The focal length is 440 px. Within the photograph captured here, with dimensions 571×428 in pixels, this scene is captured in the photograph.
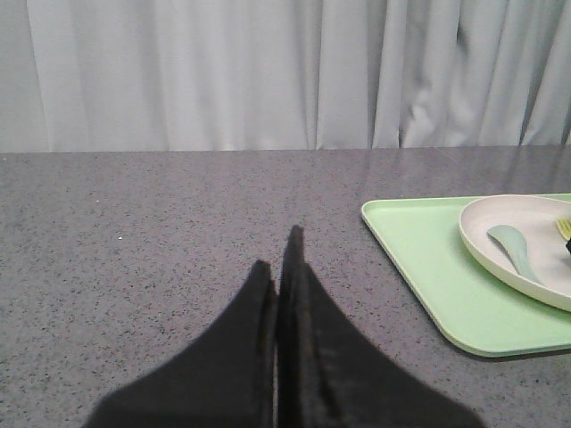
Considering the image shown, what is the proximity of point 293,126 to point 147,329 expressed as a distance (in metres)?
0.499

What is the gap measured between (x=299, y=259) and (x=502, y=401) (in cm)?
29.2

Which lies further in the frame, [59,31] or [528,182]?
[528,182]

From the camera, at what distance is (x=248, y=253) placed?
19.02 inches

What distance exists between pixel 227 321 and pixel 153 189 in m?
0.565

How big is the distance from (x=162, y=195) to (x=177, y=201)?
2.7 cm

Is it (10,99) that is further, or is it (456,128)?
(456,128)

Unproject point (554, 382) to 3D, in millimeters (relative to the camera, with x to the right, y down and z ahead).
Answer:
(206, 145, 339)

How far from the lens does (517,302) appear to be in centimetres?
41.9

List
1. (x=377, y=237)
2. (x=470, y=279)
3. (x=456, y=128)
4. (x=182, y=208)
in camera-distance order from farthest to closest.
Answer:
1. (x=456, y=128)
2. (x=182, y=208)
3. (x=377, y=237)
4. (x=470, y=279)

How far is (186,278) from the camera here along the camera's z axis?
0.436 meters

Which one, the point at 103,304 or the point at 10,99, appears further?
the point at 10,99

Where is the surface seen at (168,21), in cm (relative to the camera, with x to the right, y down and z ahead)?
(-18.2, -26.6, 68.0)

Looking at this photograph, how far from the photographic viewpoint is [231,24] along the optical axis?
27.47 inches

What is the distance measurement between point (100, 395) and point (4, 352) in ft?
0.309

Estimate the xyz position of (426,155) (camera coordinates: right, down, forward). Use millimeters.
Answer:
(256, -71, 805)

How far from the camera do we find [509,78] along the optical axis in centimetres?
82.5

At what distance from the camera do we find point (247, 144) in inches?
31.08

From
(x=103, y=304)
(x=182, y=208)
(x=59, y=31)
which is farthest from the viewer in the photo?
(x=59, y=31)

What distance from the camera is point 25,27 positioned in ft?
2.105

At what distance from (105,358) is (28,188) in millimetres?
363

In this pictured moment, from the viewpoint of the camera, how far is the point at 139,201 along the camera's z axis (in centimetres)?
58.6

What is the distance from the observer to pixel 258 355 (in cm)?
7.2
